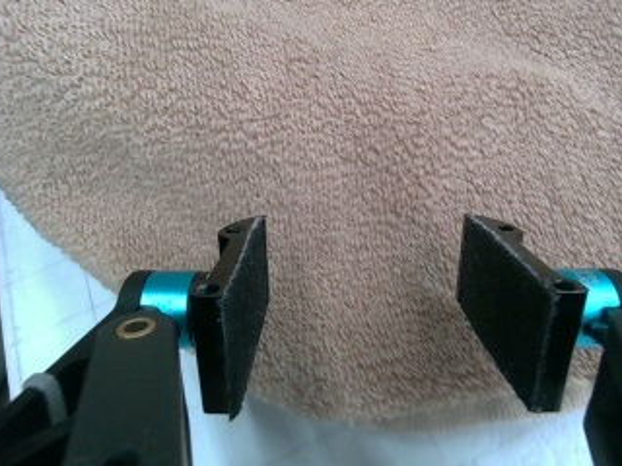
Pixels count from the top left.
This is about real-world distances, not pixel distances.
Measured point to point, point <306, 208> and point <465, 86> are 7.2 cm apart.
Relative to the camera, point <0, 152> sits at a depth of 12.1 cm.
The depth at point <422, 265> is 10.9 cm.
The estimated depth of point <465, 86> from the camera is 13.9 cm.
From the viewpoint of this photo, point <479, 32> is 16.3 cm away.
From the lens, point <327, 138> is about 12.0 cm away.
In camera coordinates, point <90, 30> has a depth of 13.1 cm.
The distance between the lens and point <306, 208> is 11.5 cm.
